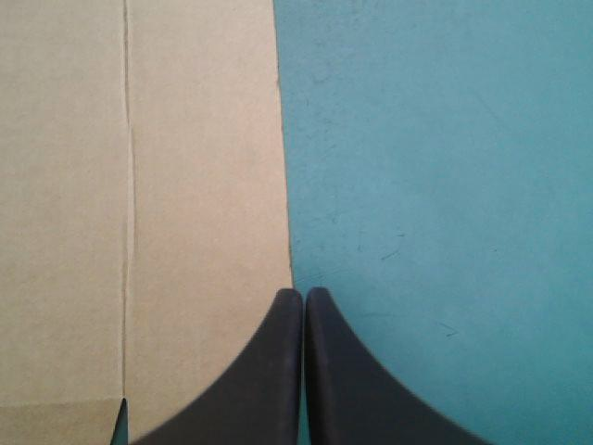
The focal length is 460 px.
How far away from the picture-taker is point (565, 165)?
29.7cm

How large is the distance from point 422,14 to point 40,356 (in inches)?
12.96

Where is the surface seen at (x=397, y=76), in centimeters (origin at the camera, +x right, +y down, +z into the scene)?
(6.9, -8.4, 31.0)

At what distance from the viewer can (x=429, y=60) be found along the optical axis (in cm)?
31.2

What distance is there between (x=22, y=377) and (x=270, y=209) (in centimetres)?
17.5

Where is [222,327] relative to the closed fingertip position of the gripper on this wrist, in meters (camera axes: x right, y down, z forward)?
(-0.045, 0.044, 0.154)

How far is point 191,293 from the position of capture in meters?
0.281

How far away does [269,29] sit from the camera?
0.318 metres

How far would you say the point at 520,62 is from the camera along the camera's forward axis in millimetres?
311

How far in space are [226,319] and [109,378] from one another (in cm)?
7.5

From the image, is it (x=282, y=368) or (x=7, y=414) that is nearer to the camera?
(x=282, y=368)

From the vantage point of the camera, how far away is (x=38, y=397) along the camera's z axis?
0.879ft

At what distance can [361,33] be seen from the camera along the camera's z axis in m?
0.317

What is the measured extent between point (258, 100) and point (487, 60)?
0.515 feet

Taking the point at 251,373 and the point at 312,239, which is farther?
the point at 312,239

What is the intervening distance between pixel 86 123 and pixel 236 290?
14.8 cm

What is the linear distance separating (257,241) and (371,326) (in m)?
0.087

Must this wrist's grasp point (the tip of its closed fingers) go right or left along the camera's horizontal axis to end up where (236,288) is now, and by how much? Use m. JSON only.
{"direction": "left", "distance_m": 0.038}

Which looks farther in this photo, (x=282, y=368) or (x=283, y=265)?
(x=283, y=265)

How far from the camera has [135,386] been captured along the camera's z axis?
0.270 metres

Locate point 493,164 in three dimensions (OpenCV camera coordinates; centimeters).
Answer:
(12.8, -2.4, 29.7)

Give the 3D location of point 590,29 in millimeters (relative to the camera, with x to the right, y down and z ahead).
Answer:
(202, -118, 316)

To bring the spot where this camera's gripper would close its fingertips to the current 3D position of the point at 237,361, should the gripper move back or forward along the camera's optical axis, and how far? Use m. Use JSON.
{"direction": "back", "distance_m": 0.038}

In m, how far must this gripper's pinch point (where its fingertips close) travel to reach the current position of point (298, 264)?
0.163

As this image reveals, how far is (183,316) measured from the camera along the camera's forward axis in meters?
0.278
